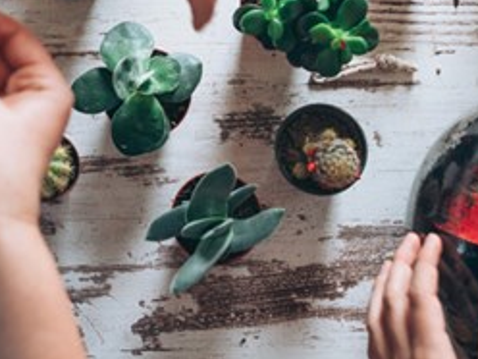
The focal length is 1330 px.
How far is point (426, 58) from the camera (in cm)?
106.1
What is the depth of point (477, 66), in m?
1.059
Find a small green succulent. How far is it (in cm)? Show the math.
Location: (135, 87)
Edge pixels: (132, 155), (141, 26)
Size in the image = √((141 - 132)² + (155 - 26)²) = 129 px
Actual size ≈ 9.6 cm
Distance from the camera = focal length × actual size / size in the image = 1330 × 9.6 / 129 = 99.0 cm
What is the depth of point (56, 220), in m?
1.051
